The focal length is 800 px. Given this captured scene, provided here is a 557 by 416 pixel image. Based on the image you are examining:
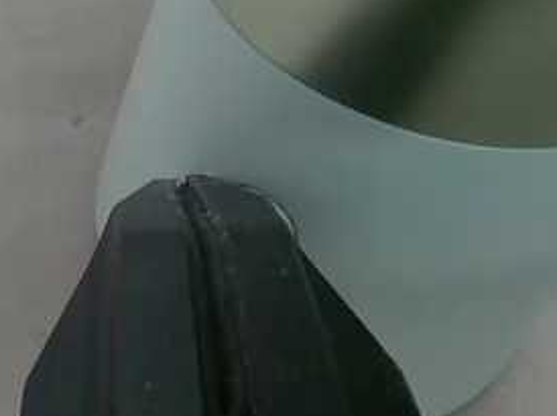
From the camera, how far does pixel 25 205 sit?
0.139 m

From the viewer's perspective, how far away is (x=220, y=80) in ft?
0.292

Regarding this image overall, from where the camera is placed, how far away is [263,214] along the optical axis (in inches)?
3.36

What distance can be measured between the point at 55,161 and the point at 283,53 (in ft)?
0.250

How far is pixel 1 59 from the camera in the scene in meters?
0.161

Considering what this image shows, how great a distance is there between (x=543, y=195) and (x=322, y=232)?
0.084 ft

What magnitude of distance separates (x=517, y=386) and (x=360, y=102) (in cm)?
7.0

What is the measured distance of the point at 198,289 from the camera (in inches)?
2.89

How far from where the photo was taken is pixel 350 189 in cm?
9.1

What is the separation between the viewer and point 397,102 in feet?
0.271

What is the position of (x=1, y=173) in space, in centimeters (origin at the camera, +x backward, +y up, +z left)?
(-14.3, 0.6, 5.1)

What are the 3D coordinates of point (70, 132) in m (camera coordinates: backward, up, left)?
(-0.151, 0.015, 0.040)

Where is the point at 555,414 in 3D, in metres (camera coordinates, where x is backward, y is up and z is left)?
(-0.133, -0.032, -0.042)

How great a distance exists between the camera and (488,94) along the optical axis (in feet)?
0.274

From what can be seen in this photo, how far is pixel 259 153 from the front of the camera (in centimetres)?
9.1
